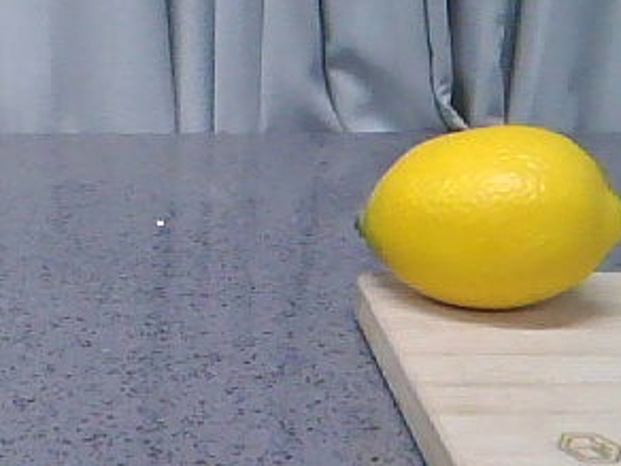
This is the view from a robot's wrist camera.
Estimate depth: the point at (113, 430). I need it in centimetres. Return JSON.
=> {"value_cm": 33.5}
Distance of the point at (122, 437) relative to the point at (545, 301) in centimetres? Return JSON.
=> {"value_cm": 17.4}
What's the distance from my viewpoint to the point at (545, 301) in centimetres? Return JSON.
=> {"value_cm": 41.4}
What depth does the camera see the point at (122, 437) at in centimetres? Return JSON.
=> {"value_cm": 33.2}
Tell me the distance from the viewpoint to the point at (451, 275). I need it in centimetres. Return JSON.
=> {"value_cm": 37.9}
